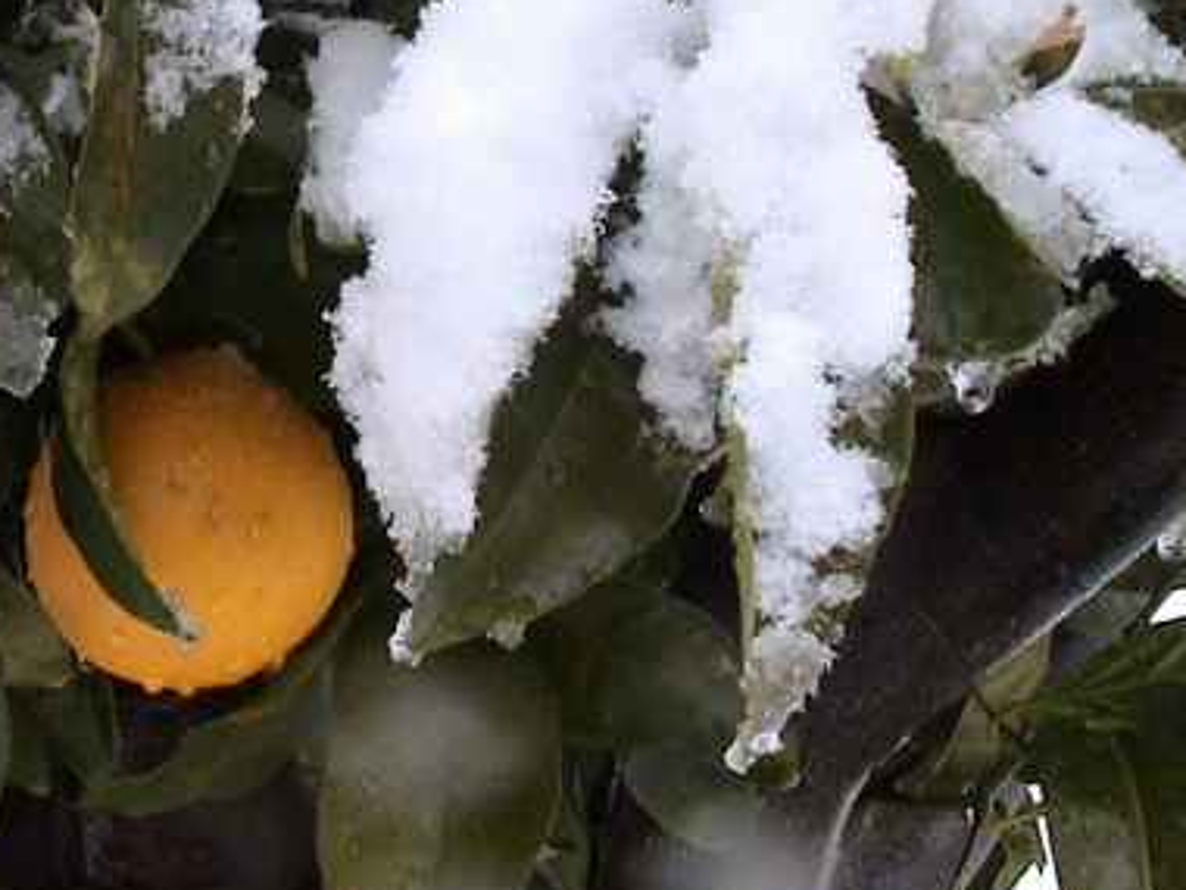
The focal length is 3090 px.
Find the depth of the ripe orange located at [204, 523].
about 0.721 metres
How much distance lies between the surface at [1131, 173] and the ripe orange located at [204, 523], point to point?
about 0.238 metres
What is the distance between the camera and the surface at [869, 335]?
about 0.550 metres
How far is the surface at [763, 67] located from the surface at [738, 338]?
about 0.055 metres
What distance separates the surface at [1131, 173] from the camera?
about 0.579 metres
